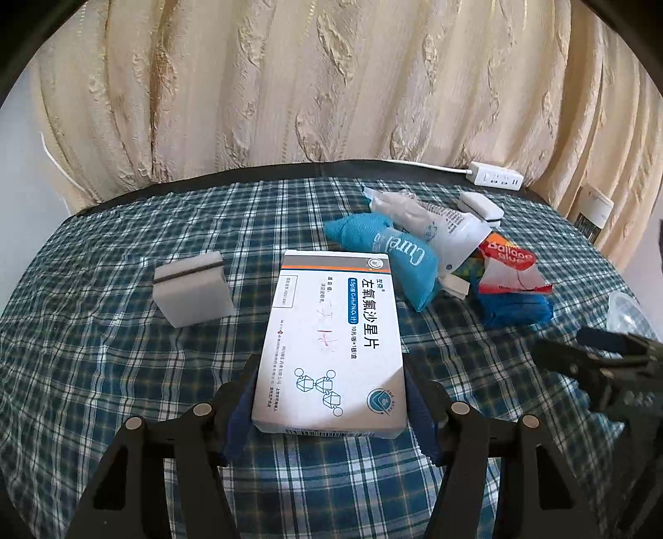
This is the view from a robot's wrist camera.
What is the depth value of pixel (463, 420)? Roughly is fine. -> 7 cm.
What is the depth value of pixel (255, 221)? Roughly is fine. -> 28 cm.
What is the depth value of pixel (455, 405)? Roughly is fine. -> 8 cm.
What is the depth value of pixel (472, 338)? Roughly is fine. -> 18 cm.
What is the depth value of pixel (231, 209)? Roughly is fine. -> 30 cm.
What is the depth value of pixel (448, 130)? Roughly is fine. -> 40 cm.
